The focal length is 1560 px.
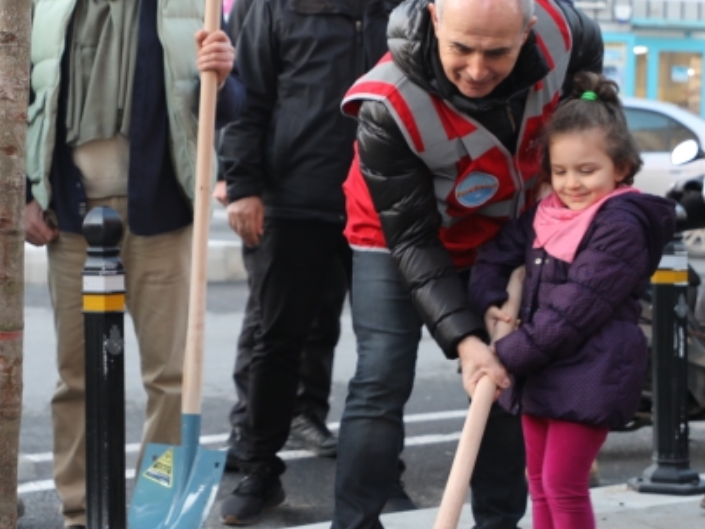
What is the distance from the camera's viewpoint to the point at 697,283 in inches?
255

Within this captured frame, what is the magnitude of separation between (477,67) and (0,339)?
4.15 feet

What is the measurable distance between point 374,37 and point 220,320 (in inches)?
194

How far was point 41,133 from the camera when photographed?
4.50m

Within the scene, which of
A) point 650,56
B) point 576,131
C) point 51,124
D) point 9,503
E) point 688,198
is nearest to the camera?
point 9,503

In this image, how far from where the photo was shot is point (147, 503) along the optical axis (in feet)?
14.3

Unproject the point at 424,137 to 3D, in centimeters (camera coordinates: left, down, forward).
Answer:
(-17, -30, 370)

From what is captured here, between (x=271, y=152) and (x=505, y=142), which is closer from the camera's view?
(x=505, y=142)

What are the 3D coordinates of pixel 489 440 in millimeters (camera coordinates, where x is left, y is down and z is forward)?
(-360, 464, 4157)

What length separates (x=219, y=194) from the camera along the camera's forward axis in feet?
18.0

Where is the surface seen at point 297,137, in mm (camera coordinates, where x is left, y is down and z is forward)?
(179, -416, 5063)

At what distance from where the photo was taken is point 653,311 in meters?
5.56

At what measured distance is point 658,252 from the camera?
374 centimetres

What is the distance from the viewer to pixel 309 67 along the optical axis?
16.8 feet

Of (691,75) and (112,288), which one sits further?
(691,75)

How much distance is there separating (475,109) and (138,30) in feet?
4.14

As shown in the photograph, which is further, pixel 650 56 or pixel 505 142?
pixel 650 56

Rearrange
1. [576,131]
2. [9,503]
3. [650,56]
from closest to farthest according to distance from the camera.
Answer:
[9,503]
[576,131]
[650,56]

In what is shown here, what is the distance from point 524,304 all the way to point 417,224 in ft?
1.05

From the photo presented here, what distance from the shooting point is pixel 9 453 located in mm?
2997

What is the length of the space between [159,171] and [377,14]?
1.04m

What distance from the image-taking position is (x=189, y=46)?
4575 mm

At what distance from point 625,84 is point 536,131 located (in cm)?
2213
